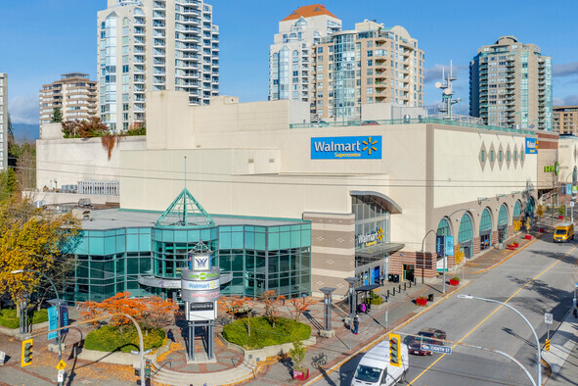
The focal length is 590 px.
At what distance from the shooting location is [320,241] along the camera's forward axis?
179 ft

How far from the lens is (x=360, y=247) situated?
56599 mm

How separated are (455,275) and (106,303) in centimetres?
3713

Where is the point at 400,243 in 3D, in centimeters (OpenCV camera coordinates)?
(1167, 527, 6175)

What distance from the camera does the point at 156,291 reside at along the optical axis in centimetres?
5132

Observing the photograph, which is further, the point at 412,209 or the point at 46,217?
the point at 412,209

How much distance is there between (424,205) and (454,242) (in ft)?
26.1

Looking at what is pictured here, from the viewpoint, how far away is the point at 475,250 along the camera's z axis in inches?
2936

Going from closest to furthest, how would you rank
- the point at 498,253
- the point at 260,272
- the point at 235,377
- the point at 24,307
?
the point at 235,377 → the point at 24,307 → the point at 260,272 → the point at 498,253

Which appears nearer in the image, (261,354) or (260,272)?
(261,354)

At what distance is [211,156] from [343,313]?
952 inches

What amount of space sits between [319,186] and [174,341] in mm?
21288

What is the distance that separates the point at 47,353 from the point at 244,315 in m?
14.6

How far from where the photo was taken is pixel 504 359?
38730mm

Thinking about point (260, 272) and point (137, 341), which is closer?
point (137, 341)

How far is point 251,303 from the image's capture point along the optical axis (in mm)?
44368

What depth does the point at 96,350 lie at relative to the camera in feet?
128

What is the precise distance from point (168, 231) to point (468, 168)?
127ft

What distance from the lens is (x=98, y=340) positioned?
39.0m

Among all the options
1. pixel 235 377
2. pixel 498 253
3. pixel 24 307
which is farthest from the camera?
pixel 498 253

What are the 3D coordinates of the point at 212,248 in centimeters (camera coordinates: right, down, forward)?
(-625, 454, 4887)

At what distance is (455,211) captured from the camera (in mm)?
66362

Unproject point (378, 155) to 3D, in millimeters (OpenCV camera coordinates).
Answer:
(9507, -3969, 62494)
